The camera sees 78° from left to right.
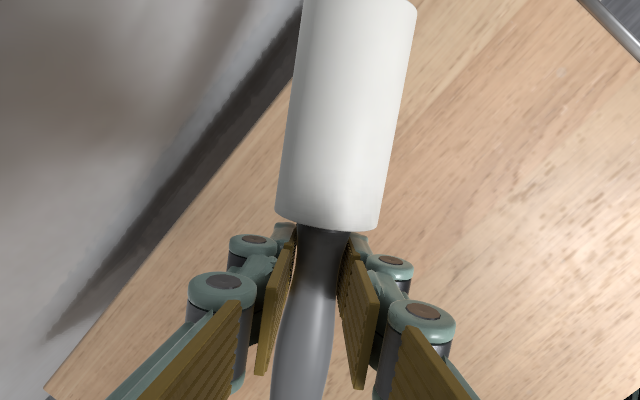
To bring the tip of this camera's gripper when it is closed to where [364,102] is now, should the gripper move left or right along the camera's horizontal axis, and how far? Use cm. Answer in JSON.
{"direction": "right", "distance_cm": 2.0}

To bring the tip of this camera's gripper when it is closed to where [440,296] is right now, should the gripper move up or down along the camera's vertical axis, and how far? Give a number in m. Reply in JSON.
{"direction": "down", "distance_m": 0.061}

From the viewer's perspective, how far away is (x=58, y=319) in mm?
520

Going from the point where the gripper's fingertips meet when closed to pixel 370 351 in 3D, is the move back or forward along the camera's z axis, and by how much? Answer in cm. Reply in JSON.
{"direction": "back", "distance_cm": 6.7}

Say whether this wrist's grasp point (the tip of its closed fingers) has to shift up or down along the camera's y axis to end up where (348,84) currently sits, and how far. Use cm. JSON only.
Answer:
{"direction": "up", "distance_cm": 8.2}

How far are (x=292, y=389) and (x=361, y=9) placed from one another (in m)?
0.181

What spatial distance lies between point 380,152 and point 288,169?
0.137 ft

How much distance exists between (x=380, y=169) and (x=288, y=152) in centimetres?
4.2

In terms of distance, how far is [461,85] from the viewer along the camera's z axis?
34.5 cm

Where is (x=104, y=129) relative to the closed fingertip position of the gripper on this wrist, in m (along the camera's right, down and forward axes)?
(-0.139, -0.081, 0.059)

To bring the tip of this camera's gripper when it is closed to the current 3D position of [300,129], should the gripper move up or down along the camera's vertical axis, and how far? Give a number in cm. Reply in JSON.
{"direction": "up", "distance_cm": 6.6}

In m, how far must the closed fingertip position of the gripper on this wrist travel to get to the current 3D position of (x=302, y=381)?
0.059

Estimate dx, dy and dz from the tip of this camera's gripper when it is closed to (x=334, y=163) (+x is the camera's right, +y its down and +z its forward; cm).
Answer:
(0.8, -5.1, -3.0)

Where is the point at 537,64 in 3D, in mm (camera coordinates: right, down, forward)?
(185, -115, 335)

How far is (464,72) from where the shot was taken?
342mm

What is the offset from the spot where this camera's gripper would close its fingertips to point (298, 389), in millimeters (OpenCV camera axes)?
(-10, 62, 5)

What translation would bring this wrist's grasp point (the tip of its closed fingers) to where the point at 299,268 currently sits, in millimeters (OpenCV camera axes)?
(-9, -1, -2)

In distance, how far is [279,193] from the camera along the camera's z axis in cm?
18.4

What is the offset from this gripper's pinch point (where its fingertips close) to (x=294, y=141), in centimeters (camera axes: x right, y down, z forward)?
(-1.0, -6.1, -2.3)

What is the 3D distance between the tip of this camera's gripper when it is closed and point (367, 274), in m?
0.048
